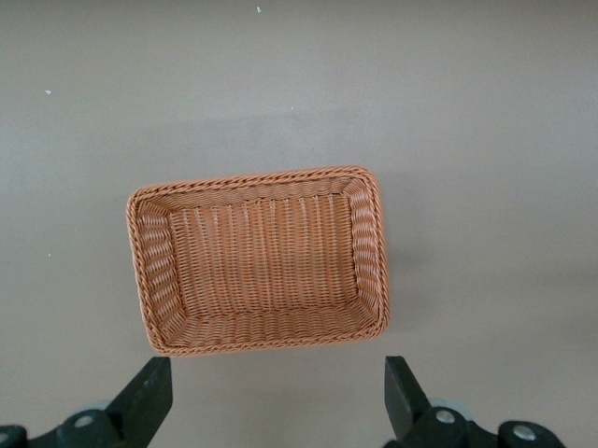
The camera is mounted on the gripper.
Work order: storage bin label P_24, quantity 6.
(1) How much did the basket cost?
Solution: The photo doesn't show a price, so I can't tell.
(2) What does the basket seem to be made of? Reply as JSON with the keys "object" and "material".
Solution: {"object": "basket", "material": "woven wicker or a wicker-like material"}
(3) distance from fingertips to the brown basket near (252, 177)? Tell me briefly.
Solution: My estimate: 34.7cm.
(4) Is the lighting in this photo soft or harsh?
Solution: Soft and fairly even
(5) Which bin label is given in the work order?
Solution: P_24
